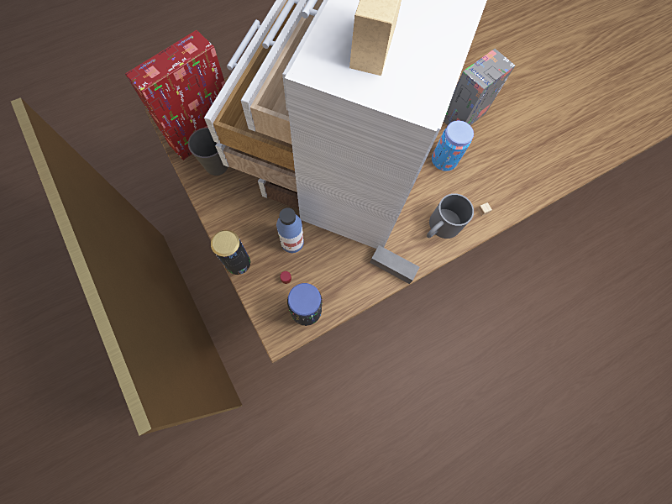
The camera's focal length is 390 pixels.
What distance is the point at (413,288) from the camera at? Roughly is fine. 1.5 m
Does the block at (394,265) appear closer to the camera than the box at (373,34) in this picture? No
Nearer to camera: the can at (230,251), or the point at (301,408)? The can at (230,251)
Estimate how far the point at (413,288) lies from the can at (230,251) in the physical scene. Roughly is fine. 0.9 m
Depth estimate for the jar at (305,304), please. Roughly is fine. 0.7 m
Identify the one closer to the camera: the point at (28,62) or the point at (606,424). The point at (606,424)
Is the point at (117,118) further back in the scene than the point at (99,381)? Yes
